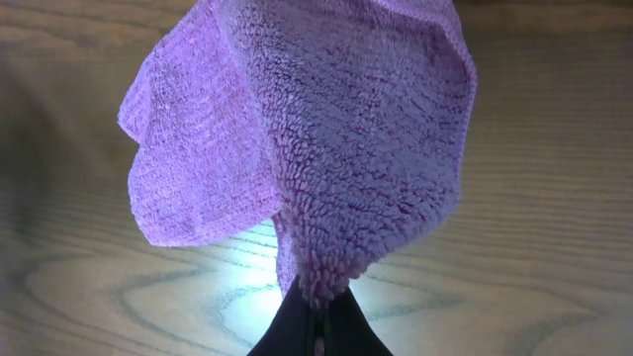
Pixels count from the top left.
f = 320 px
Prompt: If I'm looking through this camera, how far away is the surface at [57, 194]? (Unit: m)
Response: 0.287m

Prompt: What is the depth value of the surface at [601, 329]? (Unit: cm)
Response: 21.3cm

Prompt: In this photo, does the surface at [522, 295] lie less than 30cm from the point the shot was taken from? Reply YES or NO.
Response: YES

